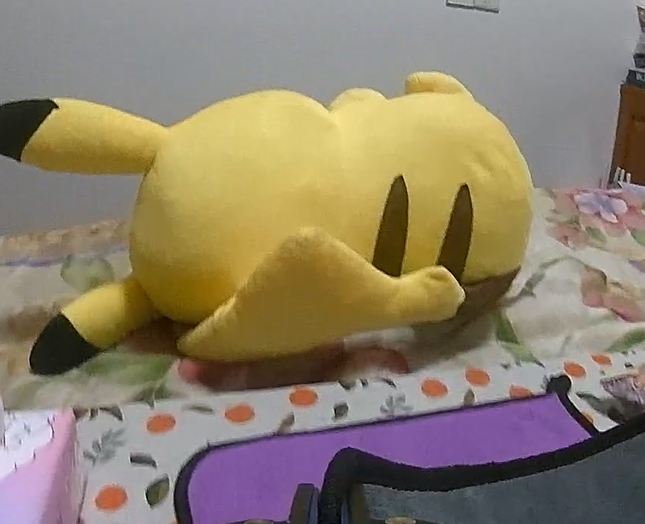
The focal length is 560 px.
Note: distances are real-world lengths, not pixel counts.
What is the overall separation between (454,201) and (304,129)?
0.482ft

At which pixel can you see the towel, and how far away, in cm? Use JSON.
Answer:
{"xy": [592, 493], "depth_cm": 17.5}

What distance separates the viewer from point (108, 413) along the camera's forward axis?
15.09 inches

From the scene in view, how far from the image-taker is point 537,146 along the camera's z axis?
5.713 ft

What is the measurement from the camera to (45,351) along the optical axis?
46.1 cm

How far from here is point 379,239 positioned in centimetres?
49.3

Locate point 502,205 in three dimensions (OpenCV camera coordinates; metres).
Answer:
(0.165, -0.056, 0.501)

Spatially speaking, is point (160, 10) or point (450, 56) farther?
point (450, 56)

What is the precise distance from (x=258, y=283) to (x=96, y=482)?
176 mm

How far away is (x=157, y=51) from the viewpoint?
54.60 inches

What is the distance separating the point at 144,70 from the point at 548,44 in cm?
121.3

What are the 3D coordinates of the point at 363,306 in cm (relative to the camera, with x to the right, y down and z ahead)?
(3.1, 3.4, 42.9)

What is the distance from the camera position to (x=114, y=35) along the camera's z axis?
134.2 cm

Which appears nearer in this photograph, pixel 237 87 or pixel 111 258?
pixel 111 258

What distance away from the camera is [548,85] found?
1.661 meters

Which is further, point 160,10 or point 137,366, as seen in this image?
point 160,10

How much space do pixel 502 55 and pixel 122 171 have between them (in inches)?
57.41

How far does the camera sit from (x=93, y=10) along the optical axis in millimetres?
1298
